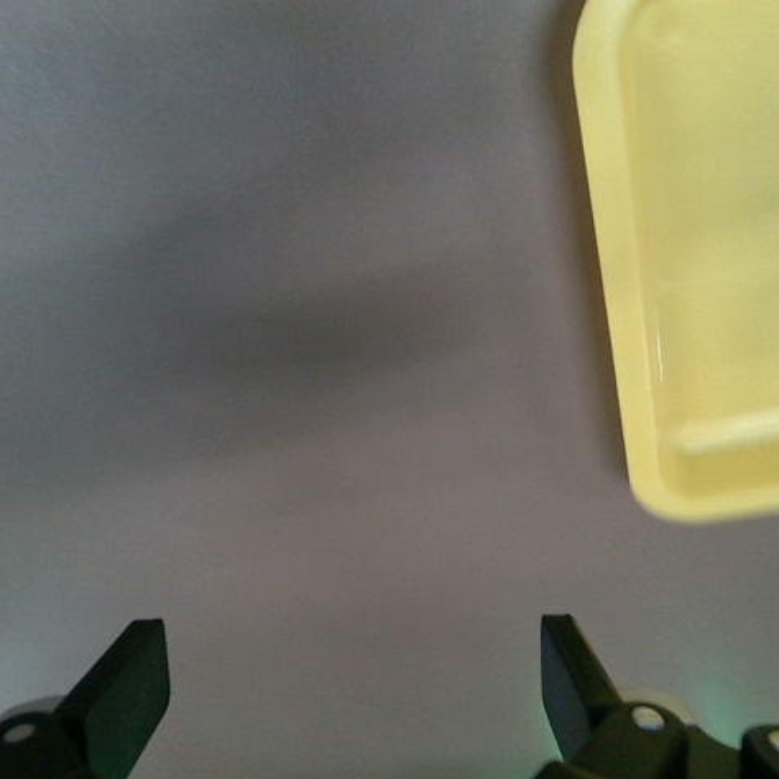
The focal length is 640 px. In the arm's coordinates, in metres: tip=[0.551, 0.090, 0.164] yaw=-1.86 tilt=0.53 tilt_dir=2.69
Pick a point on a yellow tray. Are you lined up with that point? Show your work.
Yellow tray: at (748, 124)
Spot straight below the gripper: (401, 312)
Error right in the image ≈ 0.132 m
Error up in the image ≈ 0.085 m
Image right, in the arm's axes = (cos(yaw), sin(yaw)) = (cos(-1.86), sin(-1.86)) = (-0.285, -0.958)
Image up, in the arm's axes = (-sin(yaw), cos(yaw)) = (0.958, -0.285)
Move = error right × image right + error up × image up = 0.132 × (-0.285, -0.958) + 0.085 × (0.958, -0.285) = (0.044, -0.151) m
New position = tip + move = (0.551, 0.090) + (0.044, -0.151) = (0.595, -0.061) m
Distance to move = √(0.044² + (-0.151)²) = 0.157 m
Lined up (within 0.02 m)? 0.157 ≥ 0.02, so no
